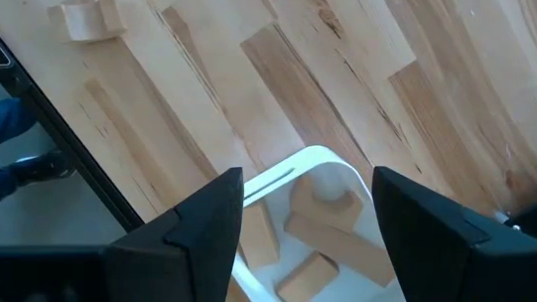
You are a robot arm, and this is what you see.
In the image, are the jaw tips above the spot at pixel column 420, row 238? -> yes
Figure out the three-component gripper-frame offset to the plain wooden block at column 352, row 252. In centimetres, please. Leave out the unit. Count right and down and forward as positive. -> (6.1, 17.5, 15.7)
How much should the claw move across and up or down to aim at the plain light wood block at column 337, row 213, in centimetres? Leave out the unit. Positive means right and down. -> (4.3, 12.6)
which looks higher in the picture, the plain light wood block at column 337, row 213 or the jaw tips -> the jaw tips
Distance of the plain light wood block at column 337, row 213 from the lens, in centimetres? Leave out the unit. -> 30.0
